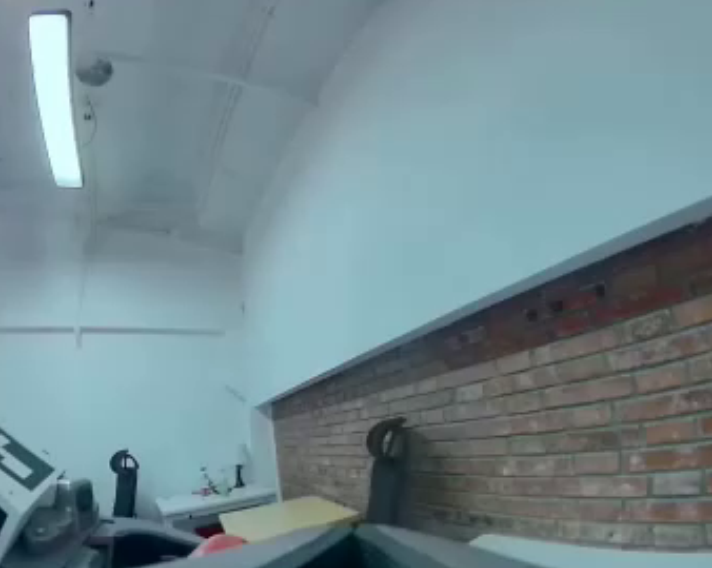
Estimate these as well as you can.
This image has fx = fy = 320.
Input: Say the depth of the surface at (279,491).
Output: 2.069 m
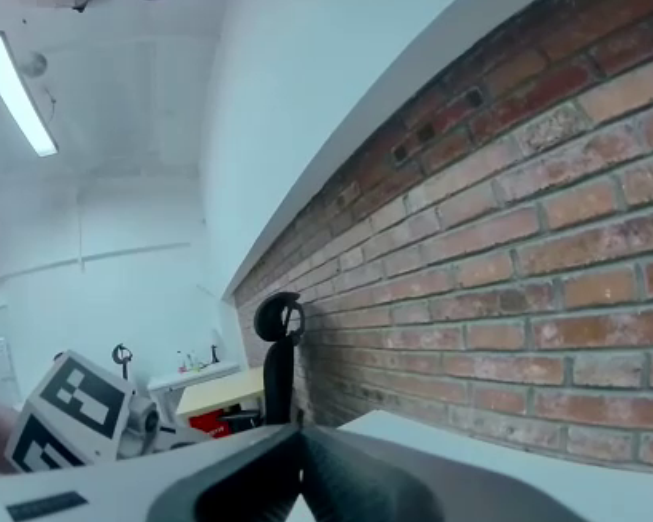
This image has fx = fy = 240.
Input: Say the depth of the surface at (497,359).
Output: 0.352 m
